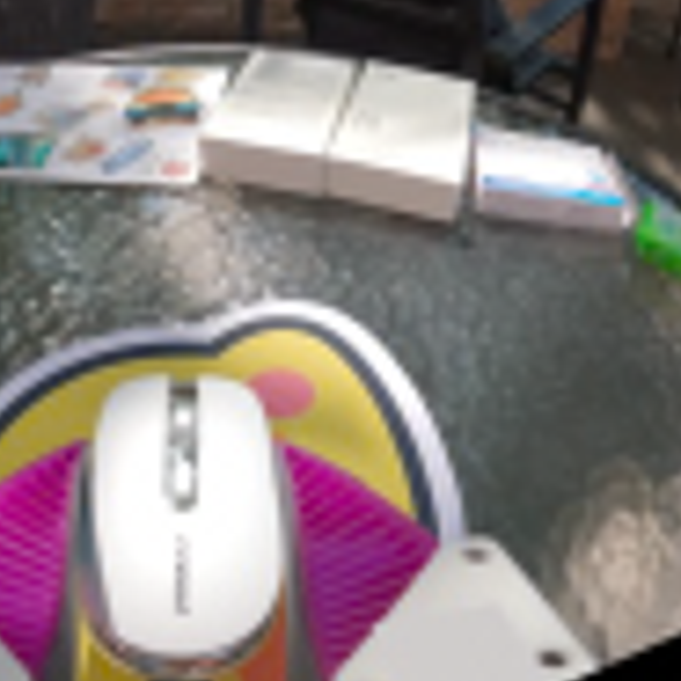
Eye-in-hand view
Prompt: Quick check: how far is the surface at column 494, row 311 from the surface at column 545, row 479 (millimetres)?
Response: Roughly 94 mm.

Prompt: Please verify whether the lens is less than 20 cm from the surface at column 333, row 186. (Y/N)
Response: N.

